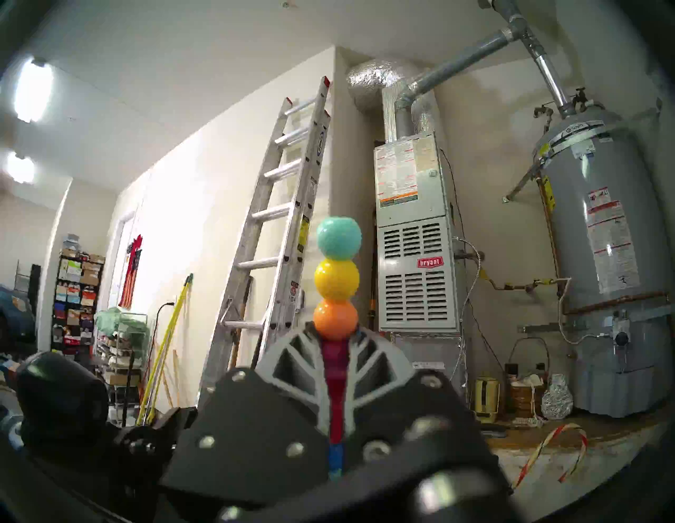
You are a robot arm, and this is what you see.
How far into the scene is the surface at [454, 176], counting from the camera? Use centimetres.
Somewhere near 193.9 centimetres.

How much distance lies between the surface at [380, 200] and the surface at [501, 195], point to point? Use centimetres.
Roughly 102.9 centimetres in a straight line.

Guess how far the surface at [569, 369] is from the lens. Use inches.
40.2 inches, roughly.

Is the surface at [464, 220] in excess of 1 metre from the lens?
yep

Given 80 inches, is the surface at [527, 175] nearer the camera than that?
yep

